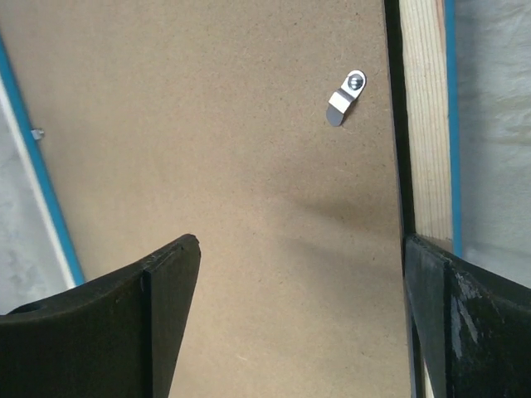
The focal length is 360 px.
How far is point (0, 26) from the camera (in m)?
0.283
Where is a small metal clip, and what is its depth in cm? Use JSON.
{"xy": [345, 95], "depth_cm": 14.7}
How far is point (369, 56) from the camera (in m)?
0.137
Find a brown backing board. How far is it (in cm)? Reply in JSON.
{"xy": [177, 90], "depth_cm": 20.1}
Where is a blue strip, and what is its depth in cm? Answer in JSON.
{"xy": [11, 86], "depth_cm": 29.8}
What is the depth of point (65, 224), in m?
0.326
